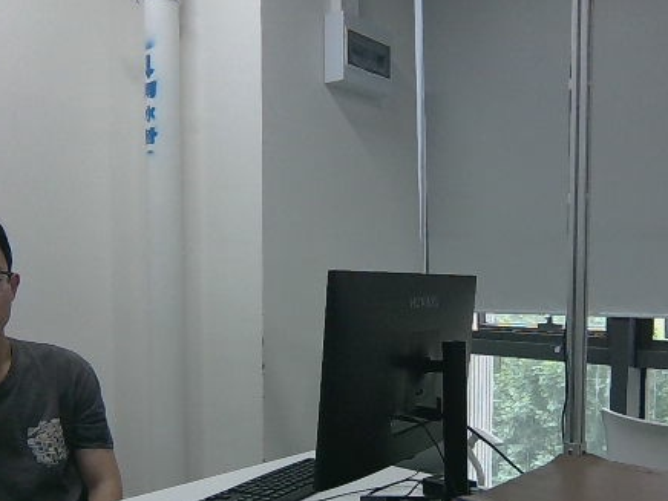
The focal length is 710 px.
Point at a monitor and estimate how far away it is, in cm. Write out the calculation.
Position in the image: (397, 328)
Edges: (391, 465), (400, 272)
Apparent span = sqrt((400 - 391)^2 + (465 - 272)^2) = 193 px
True span: about 32.3 cm
Distance = focal length * true span / apparent span = 710 * 32.3 / 193 = 118.8 cm
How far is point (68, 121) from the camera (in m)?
2.490
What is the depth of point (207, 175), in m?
2.482
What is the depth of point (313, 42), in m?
2.506
